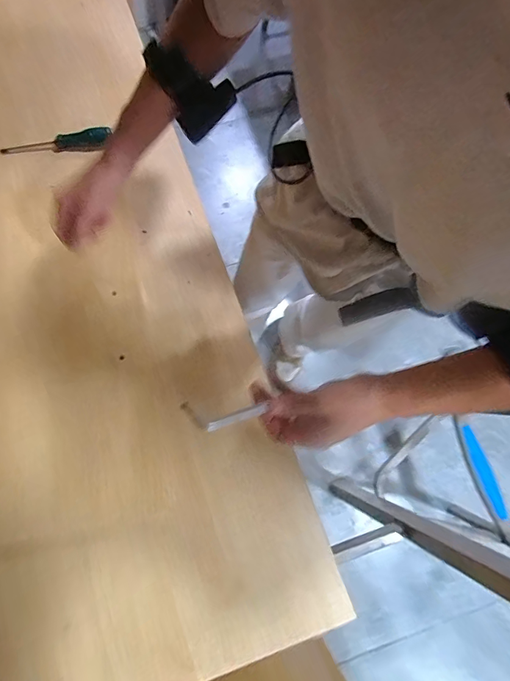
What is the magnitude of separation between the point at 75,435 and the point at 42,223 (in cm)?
32.6

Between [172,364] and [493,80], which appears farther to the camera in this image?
[172,364]

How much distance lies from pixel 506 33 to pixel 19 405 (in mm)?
570

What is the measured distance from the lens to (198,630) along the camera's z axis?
508mm

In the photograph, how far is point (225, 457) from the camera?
1.801 ft

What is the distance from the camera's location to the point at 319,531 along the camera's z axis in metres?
0.566

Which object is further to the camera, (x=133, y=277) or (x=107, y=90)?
(x=107, y=90)

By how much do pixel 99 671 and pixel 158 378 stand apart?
1.133 feet

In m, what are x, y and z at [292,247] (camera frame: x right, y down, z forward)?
(0.049, -0.140, 0.569)

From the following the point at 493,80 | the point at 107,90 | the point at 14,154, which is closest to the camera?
the point at 493,80

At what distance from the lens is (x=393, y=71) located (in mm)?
200

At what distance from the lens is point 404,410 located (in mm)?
402

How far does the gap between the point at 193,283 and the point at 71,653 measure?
19.22 inches

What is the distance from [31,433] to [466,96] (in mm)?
546

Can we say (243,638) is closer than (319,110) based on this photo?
No

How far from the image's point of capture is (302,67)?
0.275 m

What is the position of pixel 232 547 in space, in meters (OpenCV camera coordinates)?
(-0.037, 0.255, 0.536)

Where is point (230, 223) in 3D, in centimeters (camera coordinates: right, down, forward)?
(-9.7, -43.0, 136.4)

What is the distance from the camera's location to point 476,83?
0.179m

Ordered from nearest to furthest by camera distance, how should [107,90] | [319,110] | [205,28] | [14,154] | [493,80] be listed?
1. [493,80]
2. [319,110]
3. [205,28]
4. [14,154]
5. [107,90]

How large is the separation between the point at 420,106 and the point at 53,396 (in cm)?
49.5

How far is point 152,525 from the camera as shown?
51.5 cm

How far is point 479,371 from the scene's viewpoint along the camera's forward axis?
397mm
